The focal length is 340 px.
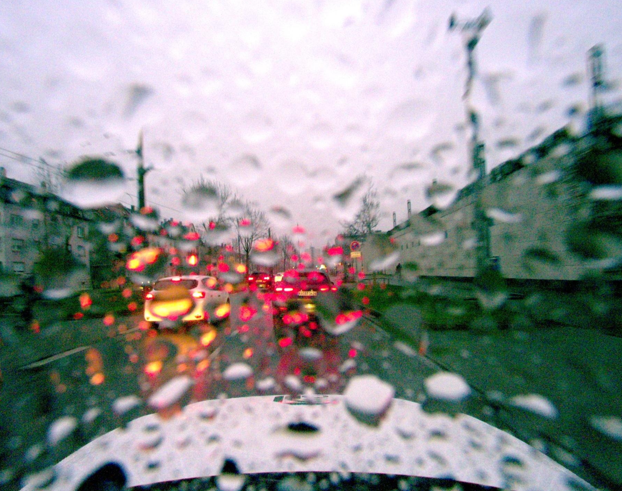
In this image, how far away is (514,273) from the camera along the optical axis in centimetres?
1814

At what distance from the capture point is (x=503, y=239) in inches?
750

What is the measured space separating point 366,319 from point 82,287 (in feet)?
195

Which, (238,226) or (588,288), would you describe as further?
(238,226)

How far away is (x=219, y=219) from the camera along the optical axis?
24.3 m

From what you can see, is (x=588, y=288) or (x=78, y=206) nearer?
(x=588, y=288)

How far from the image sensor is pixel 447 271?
27552 mm

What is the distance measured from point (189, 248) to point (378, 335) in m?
47.6

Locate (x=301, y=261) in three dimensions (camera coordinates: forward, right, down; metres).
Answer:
(8.52, -0.26, 0.41)

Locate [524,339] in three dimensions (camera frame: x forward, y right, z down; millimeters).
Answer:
(6178, 3851, 1702)

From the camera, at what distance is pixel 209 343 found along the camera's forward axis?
873 centimetres

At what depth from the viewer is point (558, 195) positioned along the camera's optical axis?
48.6ft

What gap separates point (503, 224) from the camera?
19.0 meters

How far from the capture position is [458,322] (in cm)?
781

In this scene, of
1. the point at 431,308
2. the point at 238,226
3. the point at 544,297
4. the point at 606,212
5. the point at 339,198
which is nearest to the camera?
the point at 431,308

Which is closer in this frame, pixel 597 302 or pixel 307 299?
pixel 307 299

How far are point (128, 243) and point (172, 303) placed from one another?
34.3 feet

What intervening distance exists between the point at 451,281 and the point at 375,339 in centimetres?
1995

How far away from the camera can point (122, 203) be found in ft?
55.6

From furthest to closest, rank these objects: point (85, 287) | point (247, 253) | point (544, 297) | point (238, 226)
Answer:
point (85, 287)
point (247, 253)
point (238, 226)
point (544, 297)

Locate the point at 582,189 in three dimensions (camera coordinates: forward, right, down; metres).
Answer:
(13.45, 10.28, -2.06)

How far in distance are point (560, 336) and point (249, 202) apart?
3292 cm

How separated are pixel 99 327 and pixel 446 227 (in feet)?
82.0
